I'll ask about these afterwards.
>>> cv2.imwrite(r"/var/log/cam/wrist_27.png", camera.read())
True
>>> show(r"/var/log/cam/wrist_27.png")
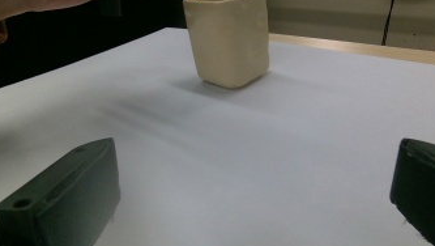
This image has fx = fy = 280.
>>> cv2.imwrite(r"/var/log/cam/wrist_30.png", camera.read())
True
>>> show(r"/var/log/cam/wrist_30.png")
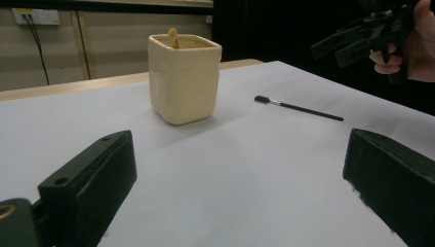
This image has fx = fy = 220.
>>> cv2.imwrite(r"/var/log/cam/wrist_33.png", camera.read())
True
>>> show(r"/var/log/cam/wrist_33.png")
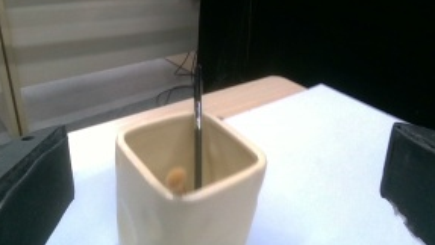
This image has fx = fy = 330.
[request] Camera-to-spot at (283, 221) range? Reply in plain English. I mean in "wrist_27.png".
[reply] The z-distance from the camera to the spot at (283, 221) is 0.191 metres.
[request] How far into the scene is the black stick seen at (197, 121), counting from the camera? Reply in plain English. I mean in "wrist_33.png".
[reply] Along the camera's viewing axis, the black stick seen at (197, 121) is 0.252 metres out.
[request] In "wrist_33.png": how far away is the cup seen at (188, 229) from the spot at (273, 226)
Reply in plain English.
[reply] The distance separating the spot at (273, 226) and the cup seen at (188, 229) is roughly 0.152 metres.
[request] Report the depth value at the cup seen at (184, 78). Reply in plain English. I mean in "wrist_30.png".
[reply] From the look of it, the cup seen at (184, 78) is 0.277 metres from the camera.
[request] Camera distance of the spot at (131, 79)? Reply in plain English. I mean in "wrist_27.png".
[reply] Along the camera's viewing axis, the spot at (131, 79) is 0.458 metres out.
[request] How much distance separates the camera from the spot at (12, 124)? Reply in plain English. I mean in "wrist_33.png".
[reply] The spot at (12, 124) has a depth from the camera of 1.339 metres.
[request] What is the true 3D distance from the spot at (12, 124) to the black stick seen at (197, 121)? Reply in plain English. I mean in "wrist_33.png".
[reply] From the spot at (12, 124) to the black stick seen at (197, 121) it is 1.387 metres.
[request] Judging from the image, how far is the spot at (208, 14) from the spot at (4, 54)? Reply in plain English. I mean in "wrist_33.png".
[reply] The spot at (4, 54) lies at a distance from the spot at (208, 14) of about 0.810 metres.
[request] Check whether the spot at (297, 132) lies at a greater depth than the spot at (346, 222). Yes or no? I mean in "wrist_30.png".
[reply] yes
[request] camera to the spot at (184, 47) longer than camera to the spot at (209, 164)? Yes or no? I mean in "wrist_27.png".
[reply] yes
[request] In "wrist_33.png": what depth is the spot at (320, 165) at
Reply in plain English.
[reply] The distance between the lens and the spot at (320, 165) is 0.410 metres.
